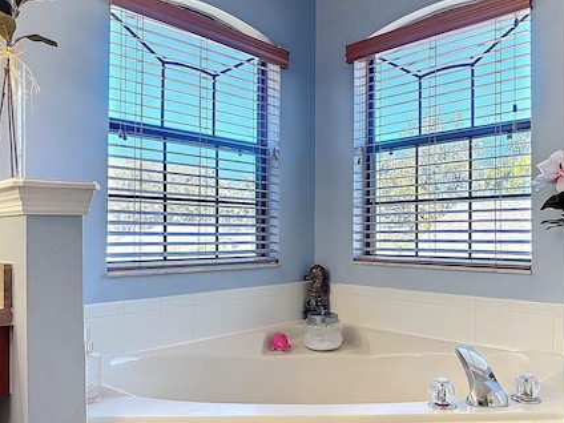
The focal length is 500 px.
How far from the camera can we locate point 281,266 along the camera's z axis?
2.73 metres

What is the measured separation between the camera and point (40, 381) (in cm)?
123

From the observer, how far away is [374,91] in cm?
271

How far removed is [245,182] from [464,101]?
1.15 meters

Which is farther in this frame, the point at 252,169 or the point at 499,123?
the point at 252,169

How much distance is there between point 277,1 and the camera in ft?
9.17

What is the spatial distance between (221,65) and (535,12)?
1455 millimetres

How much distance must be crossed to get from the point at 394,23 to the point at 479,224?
1141 mm

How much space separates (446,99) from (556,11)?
58cm

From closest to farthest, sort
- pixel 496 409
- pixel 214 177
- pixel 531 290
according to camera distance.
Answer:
pixel 496 409 < pixel 531 290 < pixel 214 177

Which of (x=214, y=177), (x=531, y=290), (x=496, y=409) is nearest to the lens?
(x=496, y=409)

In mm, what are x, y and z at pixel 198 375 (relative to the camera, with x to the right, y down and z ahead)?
(-362, 723, 2219)

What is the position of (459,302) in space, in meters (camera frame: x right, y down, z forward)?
(0.83, 0.42, 2.28)

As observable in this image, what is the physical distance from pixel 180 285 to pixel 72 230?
110 centimetres

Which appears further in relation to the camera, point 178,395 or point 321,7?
point 321,7

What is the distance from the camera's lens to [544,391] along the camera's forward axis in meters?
1.47

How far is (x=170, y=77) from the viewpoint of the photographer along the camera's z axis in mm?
2382

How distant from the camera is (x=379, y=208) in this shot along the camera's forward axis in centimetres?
266

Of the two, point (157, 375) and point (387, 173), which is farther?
point (387, 173)

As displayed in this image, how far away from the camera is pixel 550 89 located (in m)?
2.04

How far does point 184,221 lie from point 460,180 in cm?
131

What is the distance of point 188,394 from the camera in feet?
7.09

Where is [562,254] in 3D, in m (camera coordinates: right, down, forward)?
(1.14, 0.18, 1.98)
